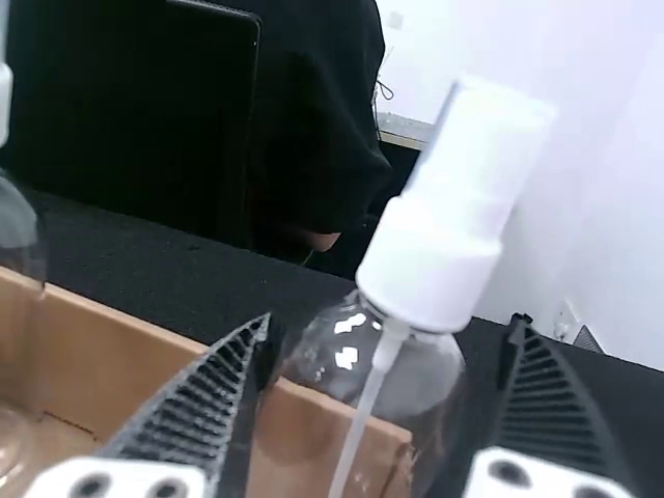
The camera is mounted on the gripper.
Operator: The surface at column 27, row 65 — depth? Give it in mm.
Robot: 384
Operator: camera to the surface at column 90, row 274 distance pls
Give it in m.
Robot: 0.237
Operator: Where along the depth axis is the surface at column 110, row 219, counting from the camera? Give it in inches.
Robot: 11.4
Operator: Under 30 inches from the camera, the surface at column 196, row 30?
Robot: Yep.
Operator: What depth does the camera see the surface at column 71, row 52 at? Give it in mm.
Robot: 382
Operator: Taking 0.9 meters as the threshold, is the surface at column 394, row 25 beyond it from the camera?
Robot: Yep.
